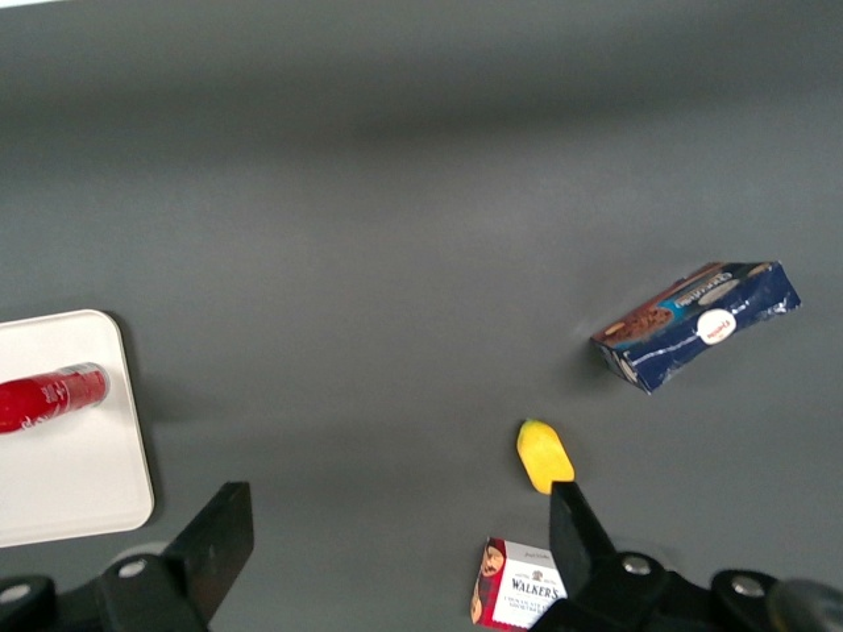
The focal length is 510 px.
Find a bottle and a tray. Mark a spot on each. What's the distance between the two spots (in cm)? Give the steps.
Bottle: at (52, 398), depth ≈ 48.4 cm
Tray: at (73, 495), depth ≈ 60.3 cm
Offset across the image ≈ 15.0 cm
Depth offset = 60.3 − 48.4 = 11.9 cm
Total distance = √(offset across the image² + depth offset²) = √(15.0² + 11.9²) = 19.1 cm
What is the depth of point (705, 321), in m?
0.42
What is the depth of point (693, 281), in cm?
52.5
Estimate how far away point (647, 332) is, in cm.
47.1
